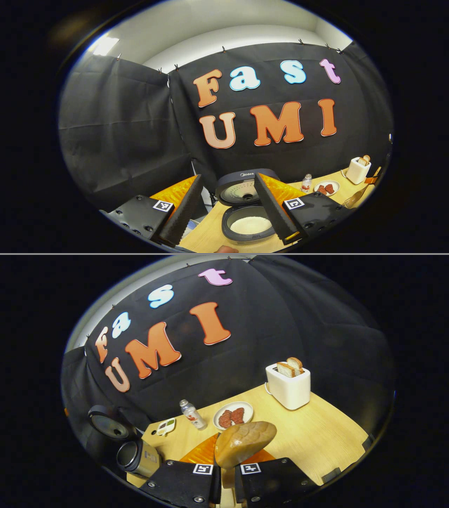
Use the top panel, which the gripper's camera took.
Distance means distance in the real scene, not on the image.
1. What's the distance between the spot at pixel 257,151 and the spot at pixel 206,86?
Close to 75.7cm.
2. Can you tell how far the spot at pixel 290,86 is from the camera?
65.1cm, roughly.
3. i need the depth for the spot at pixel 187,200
Roughly 8.5cm from the viewpoint.
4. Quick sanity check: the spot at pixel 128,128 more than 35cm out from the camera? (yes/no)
Yes
